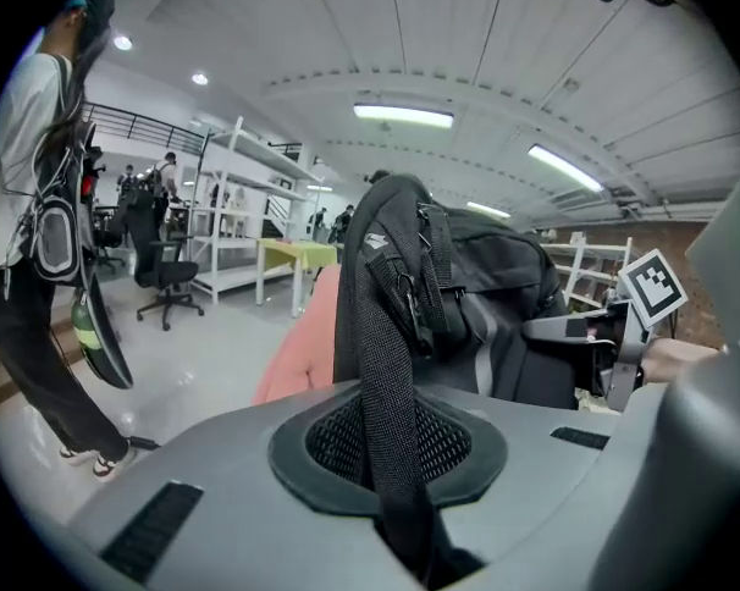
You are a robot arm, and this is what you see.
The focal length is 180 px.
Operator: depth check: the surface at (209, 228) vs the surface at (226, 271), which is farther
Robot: surface at (209, 228)
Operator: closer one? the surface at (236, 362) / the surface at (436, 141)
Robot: surface at (236, 362)
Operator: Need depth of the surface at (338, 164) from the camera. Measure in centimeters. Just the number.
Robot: 421
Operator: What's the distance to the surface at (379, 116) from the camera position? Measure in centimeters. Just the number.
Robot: 175
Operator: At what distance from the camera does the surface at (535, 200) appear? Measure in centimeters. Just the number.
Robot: 314
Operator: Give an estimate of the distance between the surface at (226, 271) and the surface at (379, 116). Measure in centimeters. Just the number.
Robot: 292
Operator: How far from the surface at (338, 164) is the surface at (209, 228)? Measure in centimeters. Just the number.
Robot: 402
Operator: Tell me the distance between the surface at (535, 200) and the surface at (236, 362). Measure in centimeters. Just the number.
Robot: 593
